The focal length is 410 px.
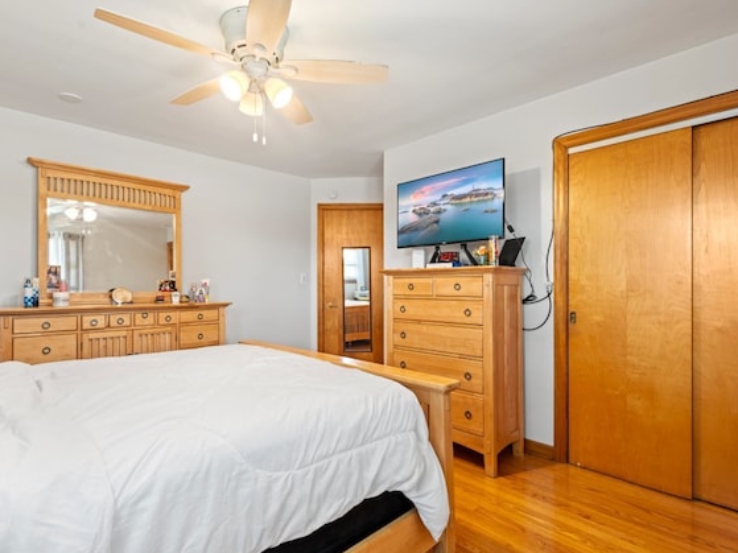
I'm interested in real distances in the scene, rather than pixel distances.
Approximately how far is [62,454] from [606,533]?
87.2 inches

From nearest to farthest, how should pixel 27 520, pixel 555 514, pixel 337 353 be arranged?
pixel 27 520, pixel 555 514, pixel 337 353

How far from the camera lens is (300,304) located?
4.83 m

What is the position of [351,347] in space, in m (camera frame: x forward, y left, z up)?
(4.87, 0.21, -0.86)

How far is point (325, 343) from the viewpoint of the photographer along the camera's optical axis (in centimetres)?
487

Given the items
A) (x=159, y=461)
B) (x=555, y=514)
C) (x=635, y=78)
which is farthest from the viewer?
(x=635, y=78)

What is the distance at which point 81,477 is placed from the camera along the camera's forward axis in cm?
85

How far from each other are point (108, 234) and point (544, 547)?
146 inches

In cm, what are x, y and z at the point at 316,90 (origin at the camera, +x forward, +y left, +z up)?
(266, 35, 122)

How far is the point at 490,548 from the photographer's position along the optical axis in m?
1.80

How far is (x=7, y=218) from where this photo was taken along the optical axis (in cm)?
293

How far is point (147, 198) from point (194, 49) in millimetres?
2231

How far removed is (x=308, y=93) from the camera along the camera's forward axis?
8.84 ft

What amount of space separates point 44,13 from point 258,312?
9.92 feet

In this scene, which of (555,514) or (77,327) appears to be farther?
(77,327)

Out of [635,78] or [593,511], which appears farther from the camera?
[635,78]

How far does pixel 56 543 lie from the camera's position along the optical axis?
76 cm

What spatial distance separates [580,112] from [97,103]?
131 inches

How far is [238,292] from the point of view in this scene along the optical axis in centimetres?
424

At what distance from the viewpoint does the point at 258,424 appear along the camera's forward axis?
1.15 meters

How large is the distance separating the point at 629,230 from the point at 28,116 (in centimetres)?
428

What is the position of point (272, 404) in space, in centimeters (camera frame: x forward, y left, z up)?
(128, 31, -41)

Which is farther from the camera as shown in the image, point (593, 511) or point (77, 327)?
point (77, 327)
